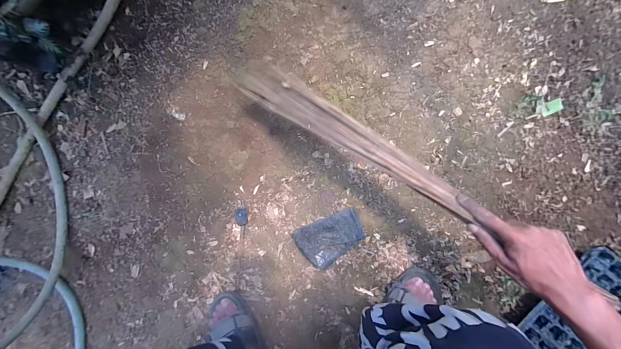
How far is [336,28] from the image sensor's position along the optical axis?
22.81 inches

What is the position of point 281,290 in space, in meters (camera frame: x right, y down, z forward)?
(-0.069, 0.278, 0.630)

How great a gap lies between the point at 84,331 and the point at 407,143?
0.94m

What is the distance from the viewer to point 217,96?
2.010 ft

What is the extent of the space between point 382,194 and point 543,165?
1.117 ft

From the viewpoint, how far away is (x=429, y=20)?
0.55m

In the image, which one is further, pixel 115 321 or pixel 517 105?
pixel 115 321

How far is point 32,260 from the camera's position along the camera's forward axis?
2.245ft

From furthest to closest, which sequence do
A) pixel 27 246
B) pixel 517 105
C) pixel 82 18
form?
1. pixel 27 246
2. pixel 82 18
3. pixel 517 105

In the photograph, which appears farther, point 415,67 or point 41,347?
point 41,347

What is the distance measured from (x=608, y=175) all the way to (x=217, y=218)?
860 millimetres

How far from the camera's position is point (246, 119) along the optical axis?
2.020ft

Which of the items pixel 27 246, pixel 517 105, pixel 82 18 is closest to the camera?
pixel 517 105

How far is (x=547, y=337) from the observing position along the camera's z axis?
1.798 ft

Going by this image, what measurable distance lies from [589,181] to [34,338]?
140.1cm

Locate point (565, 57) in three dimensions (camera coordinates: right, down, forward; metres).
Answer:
(0.516, -0.238, 0.530)

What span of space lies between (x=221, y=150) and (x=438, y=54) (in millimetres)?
525

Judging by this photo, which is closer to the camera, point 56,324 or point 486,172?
point 486,172

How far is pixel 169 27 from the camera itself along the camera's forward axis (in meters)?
0.60

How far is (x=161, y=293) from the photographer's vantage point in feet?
2.17

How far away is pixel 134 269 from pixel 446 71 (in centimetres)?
87.3

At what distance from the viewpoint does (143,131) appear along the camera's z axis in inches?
24.95

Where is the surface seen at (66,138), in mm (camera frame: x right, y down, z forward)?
(-605, -90, 651)
